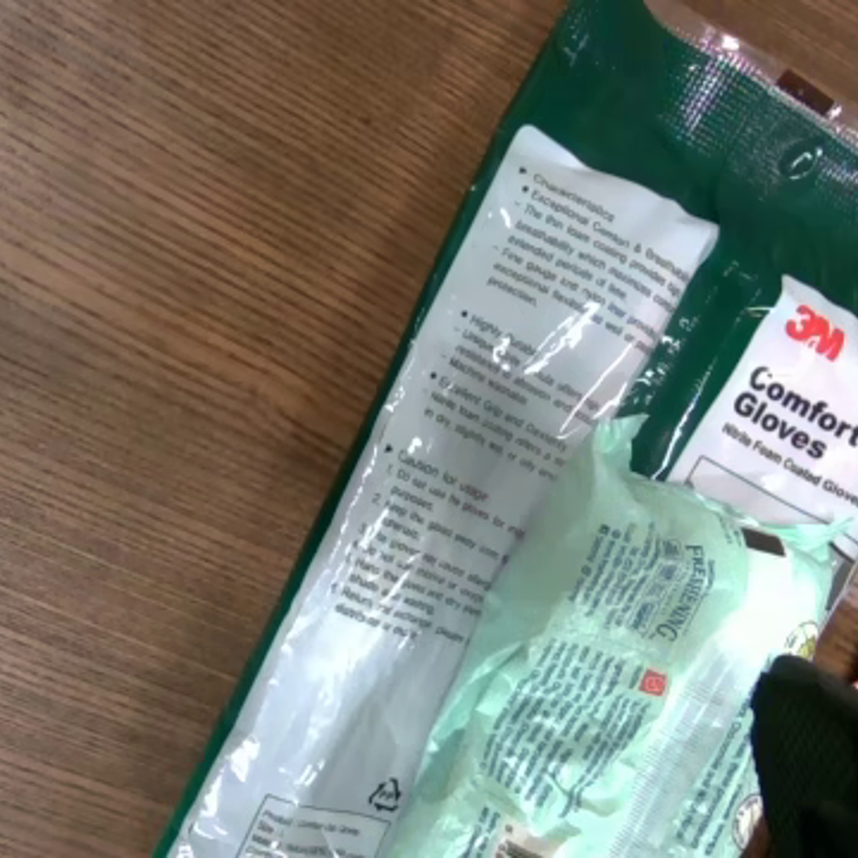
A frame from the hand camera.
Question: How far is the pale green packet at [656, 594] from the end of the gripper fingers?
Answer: Approx. 8.1 centimeters

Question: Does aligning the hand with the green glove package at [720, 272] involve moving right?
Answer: Yes

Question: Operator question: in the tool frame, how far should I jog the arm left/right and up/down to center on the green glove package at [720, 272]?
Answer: Right by 8.5 centimeters, then up by 2.6 centimeters

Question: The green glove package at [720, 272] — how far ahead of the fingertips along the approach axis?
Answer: Approx. 10.7 centimeters

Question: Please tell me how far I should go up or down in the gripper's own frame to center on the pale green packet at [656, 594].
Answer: Down by 2.3 centimeters

